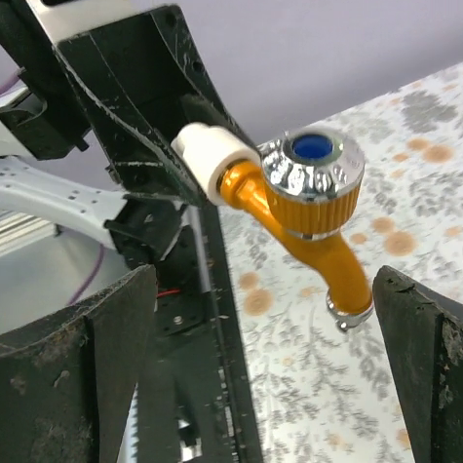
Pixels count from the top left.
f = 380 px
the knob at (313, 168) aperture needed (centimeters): 3.7
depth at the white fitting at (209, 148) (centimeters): 20.7
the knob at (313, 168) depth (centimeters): 13.3
